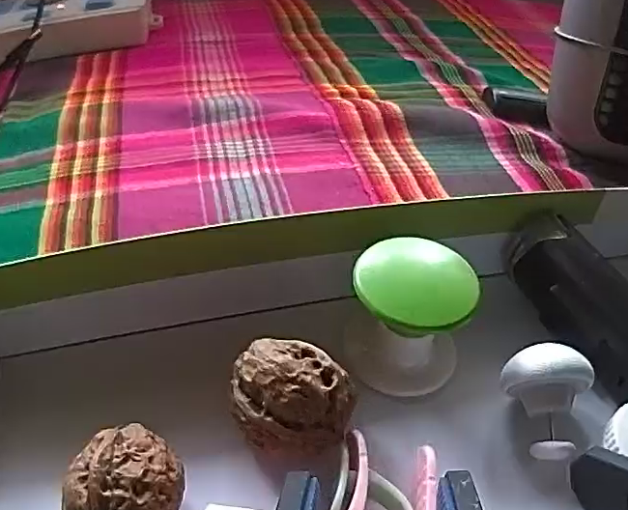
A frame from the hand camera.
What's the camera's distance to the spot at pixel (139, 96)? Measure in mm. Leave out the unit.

284

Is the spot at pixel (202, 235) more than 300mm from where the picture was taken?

no

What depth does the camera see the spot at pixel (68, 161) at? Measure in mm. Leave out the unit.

237

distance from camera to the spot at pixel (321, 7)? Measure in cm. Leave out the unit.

41.0

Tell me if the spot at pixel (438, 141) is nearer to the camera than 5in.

no

